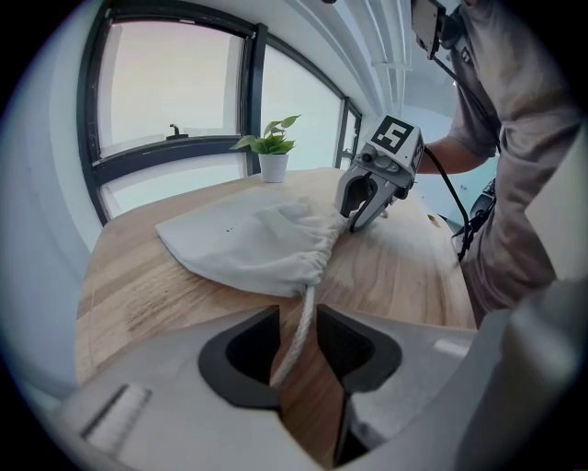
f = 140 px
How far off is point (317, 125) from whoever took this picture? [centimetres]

130.5cm

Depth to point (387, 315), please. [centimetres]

10.9cm

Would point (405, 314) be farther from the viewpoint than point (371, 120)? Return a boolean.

false

